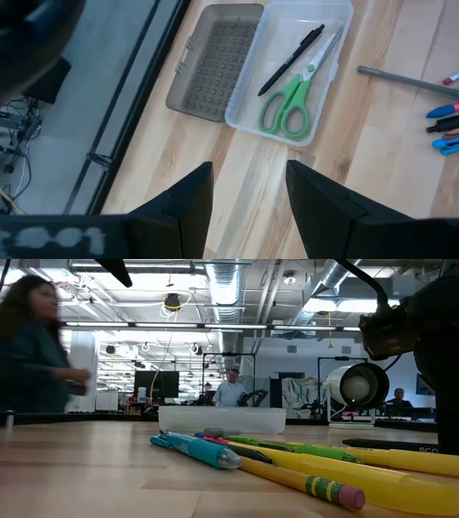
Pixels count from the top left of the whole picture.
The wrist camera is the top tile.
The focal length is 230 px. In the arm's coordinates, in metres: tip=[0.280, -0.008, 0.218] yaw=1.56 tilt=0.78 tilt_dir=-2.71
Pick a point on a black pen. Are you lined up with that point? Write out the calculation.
Black pen: at (291, 61)
Where the gripper would land if lowered straight down: (307, 199)
Error right in the image ~ 0.000 m
Error up in the image ~ 0.204 m
Image right, in the arm's axes = (cos(yaw), sin(yaw)) = (cos(1.56), sin(1.56)) = (0.011, 1.000)
Image up, in the arm's axes = (-sin(yaw), cos(yaw)) = (-1.000, 0.011)
Move = error right * image right + error up * image up = 0.000 * (0.011, 1.000) + 0.204 * (-1.000, 0.011) = (-0.204, 0.002) m
New position = tip + move = (0.280, -0.008) + (-0.204, 0.002) = (0.076, -0.006) m
Length of the move = sqrt((-0.204)**2 + 0.002**2) = 0.204 m
Lined up (within 0.02 m)? 0.204 >= 0.02, so no
